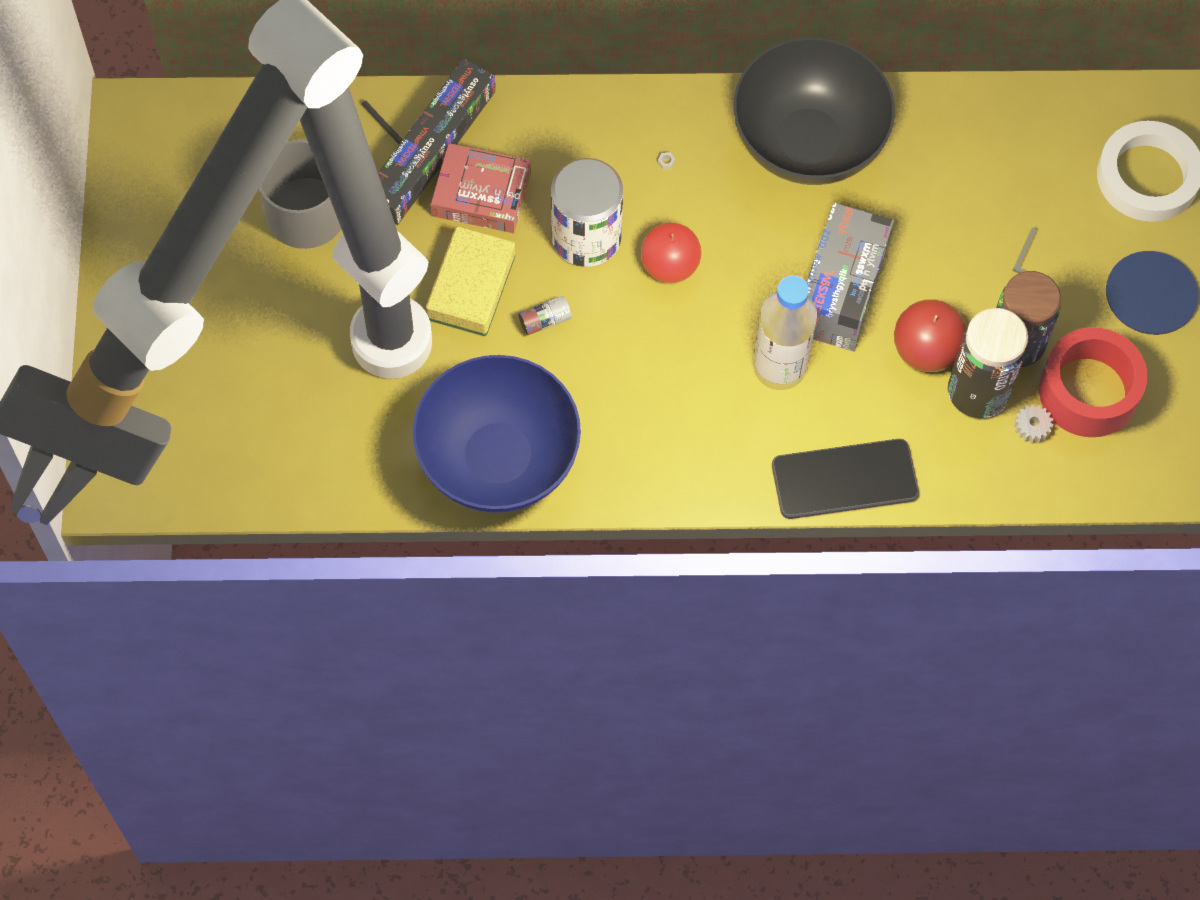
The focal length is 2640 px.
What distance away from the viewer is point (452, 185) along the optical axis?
110.06 inches

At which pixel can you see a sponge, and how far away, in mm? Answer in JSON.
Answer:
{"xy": [471, 281], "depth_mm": 2748}

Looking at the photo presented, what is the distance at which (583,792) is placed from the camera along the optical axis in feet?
9.869

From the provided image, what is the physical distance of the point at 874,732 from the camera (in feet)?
9.224

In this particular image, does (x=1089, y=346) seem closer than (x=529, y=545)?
Yes

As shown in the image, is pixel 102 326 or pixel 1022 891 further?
pixel 1022 891

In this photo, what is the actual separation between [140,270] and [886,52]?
155.4 centimetres

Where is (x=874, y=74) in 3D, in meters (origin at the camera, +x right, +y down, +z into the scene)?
(0.293, -0.401, 2.823)

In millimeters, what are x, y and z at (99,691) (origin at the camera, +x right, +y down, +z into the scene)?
(-500, 241, 2641)

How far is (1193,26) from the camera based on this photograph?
3.473m

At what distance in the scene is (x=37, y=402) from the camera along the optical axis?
2.281 meters

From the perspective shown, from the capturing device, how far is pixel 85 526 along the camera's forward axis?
2.670m

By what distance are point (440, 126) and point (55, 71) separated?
0.410 meters

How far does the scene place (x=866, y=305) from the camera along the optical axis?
8.839 ft

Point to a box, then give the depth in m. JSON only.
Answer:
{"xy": [434, 136], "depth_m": 2.812}

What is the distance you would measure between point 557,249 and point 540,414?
0.629 feet

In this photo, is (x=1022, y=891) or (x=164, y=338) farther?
(x=1022, y=891)

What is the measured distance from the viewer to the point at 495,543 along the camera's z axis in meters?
3.440

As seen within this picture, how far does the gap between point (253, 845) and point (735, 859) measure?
23.37 inches
